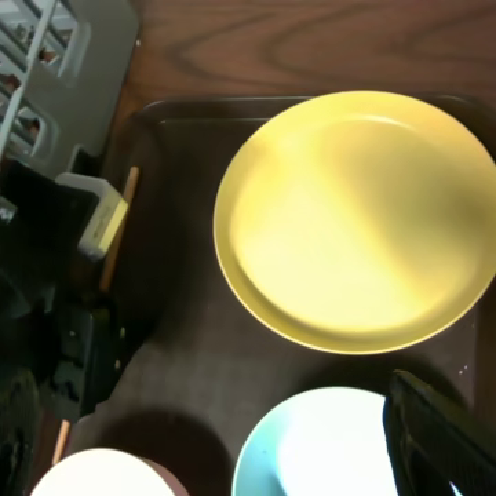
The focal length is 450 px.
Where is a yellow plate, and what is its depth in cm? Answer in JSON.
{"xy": [361, 218], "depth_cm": 30.9}
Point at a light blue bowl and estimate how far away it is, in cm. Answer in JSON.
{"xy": [314, 448], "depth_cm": 27.4}
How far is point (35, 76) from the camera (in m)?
0.329
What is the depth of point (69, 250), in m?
0.240
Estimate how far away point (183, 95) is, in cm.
39.7
